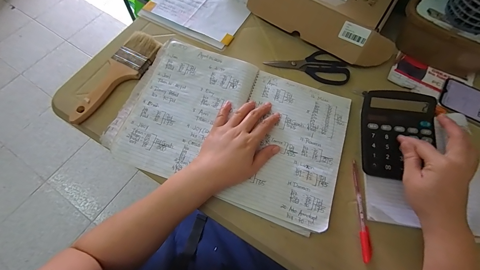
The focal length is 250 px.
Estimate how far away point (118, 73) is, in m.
0.455
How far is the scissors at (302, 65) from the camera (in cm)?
49.2
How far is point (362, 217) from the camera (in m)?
0.377
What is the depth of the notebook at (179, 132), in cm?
42.5
